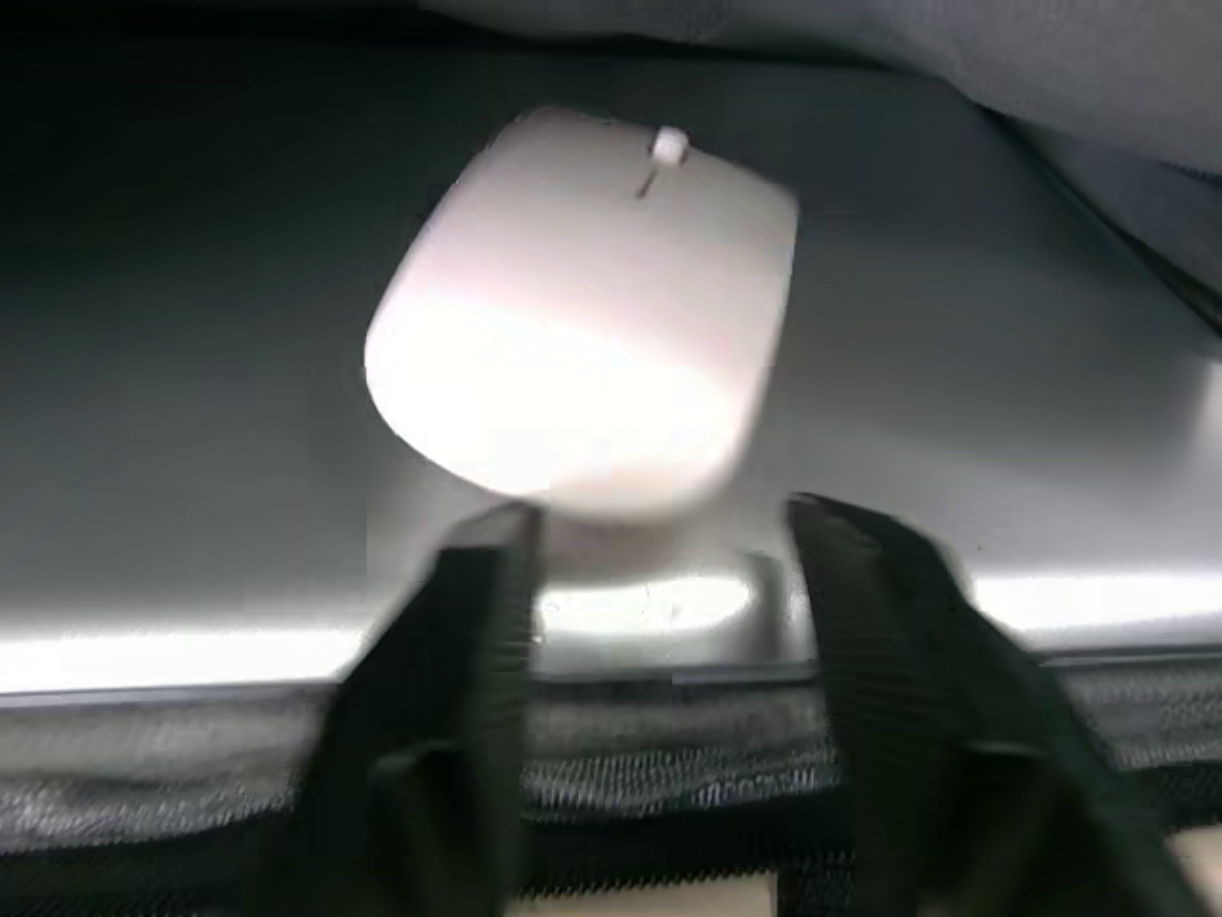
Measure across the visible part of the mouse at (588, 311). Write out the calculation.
Real size: about 5.3 cm
Opposite edges: (403, 260), (771, 362)
Size in the image = sqrt((771 - 403)^2 + (362 - 260)^2) = 382 px
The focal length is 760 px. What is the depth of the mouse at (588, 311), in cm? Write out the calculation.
Depth = focal length * real size / size in the image = 760 * 5.3 / 382 = 10.5 cm
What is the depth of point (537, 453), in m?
0.090
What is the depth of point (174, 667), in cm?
10.4
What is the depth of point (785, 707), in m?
0.109
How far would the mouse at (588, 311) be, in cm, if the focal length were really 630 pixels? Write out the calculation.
Depth = focal length * real size / size in the image = 630 * 5.3 / 382 = 8.7 cm
